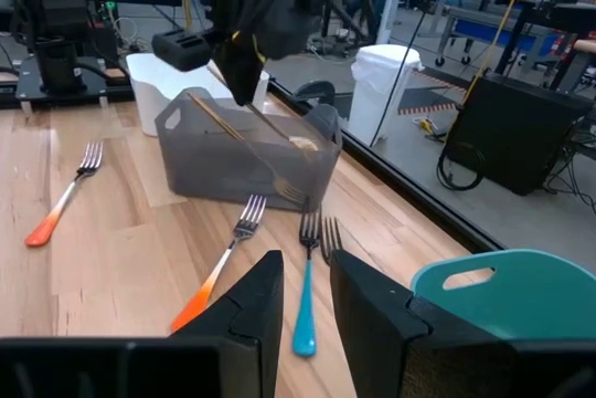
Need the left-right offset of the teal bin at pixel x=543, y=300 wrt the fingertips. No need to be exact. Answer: 19 centimeters to the right
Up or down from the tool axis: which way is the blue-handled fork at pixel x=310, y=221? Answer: down
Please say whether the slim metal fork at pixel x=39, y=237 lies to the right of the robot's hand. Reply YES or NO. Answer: NO
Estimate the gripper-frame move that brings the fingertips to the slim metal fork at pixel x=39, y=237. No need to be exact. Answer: 23 centimeters to the left; 9 centimeters down; 20 centimeters forward
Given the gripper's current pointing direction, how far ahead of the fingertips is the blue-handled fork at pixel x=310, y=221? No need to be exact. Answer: 26 centimeters
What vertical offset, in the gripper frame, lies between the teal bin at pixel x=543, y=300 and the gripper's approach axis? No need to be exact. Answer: 11 centimeters down
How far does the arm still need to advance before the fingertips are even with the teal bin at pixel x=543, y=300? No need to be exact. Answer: 13 centimeters
